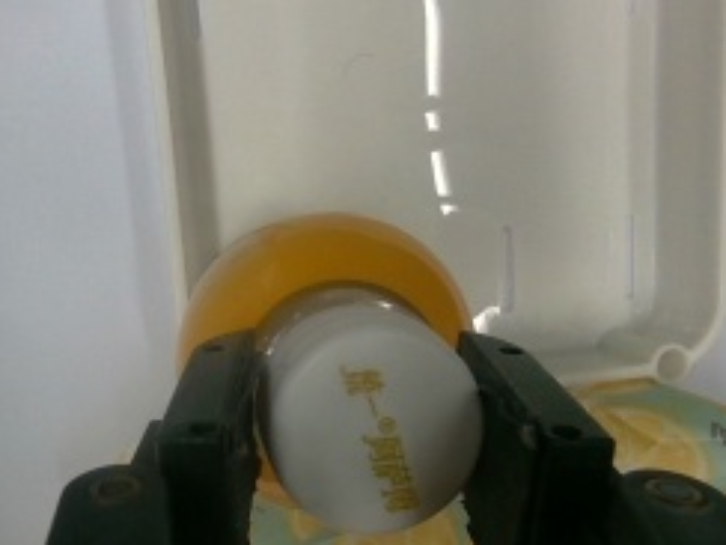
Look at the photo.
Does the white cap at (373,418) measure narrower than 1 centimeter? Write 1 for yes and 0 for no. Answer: 0
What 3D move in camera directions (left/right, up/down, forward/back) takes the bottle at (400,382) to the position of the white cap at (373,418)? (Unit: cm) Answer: Left by 0.4 centimeters / down by 0.5 centimeters / forward by 0.0 centimeters.
